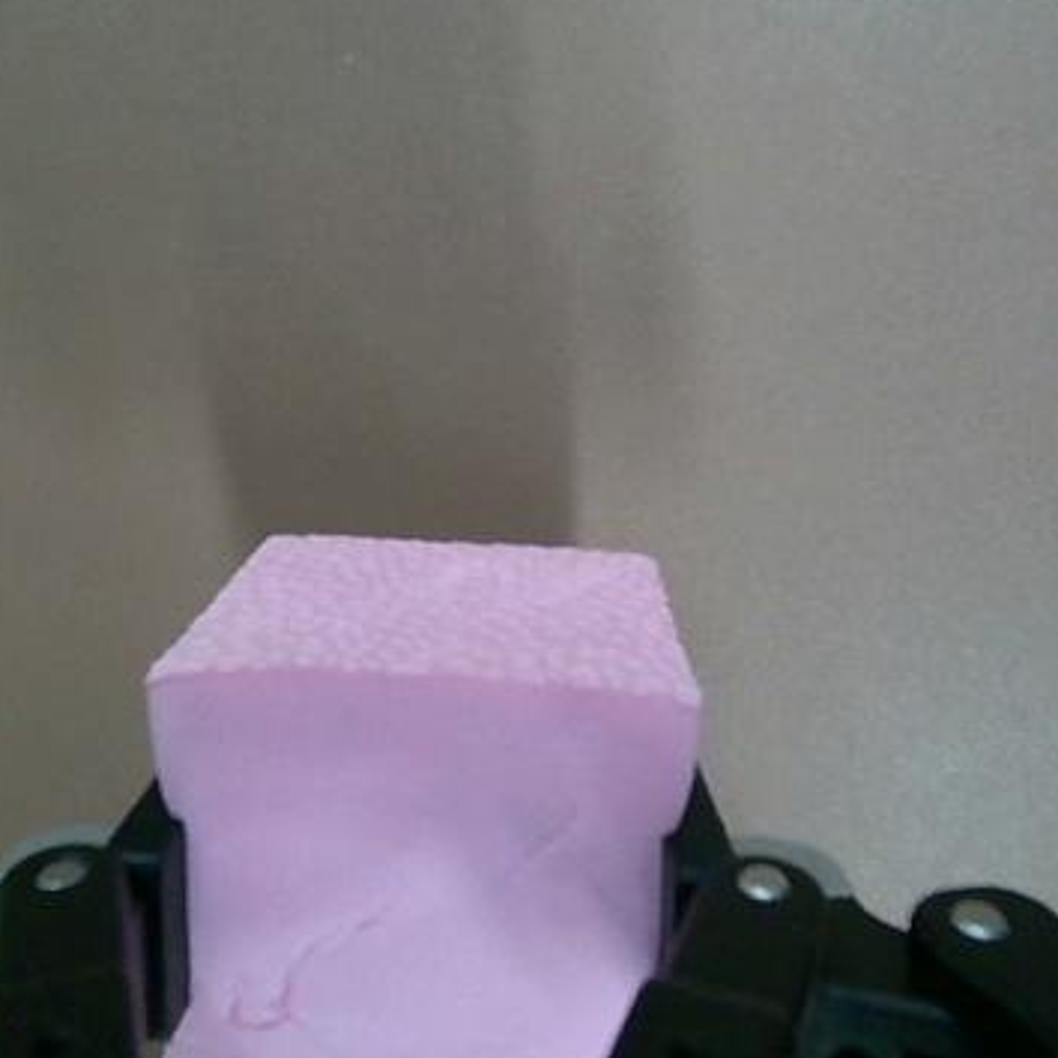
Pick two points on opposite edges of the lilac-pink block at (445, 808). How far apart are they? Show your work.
Actual size ≈ 5.5 cm
Edges: (171, 808), (679, 808)
Size in the image = 679 - 171 = 508 px
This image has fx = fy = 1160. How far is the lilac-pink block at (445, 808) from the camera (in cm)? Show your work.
Depth = focal length * actual size / size in the image = 1160 * 5.5 / 508 = 12.6 cm
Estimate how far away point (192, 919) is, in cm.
12.5
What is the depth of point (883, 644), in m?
0.226
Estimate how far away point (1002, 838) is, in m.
0.225
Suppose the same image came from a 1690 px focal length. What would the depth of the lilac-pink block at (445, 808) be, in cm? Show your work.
Depth = focal length * actual size / size in the image = 1690 * 5.5 / 508 = 18.3 cm
